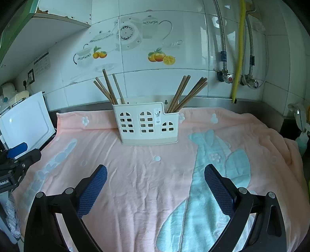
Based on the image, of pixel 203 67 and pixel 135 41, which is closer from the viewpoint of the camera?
pixel 135 41

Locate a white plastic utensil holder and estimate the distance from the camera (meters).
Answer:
[147, 125], 0.359 meters

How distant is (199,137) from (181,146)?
8.7cm

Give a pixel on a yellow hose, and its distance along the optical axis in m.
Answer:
[239,50], 0.311 m

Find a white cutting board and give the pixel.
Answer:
(25,124)

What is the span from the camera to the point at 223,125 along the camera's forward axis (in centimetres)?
44.8

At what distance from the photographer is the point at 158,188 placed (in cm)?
24.7

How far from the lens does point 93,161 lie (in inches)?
13.03

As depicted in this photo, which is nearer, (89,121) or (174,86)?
(174,86)

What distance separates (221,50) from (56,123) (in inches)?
34.27

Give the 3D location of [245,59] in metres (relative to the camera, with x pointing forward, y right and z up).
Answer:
(0.333, 0.361, 0.274)

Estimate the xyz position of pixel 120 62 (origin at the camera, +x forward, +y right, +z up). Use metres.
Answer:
(0.409, -0.132, 0.247)

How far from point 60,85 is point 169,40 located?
0.545 m

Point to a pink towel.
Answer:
(139, 175)

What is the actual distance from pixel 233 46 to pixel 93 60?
1.885 ft

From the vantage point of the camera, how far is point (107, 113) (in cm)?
47.0

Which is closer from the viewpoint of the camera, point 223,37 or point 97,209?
point 97,209

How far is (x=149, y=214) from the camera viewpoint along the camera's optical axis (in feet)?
0.633

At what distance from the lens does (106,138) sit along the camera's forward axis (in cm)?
43.3

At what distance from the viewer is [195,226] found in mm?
158

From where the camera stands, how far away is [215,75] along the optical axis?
41.1 centimetres
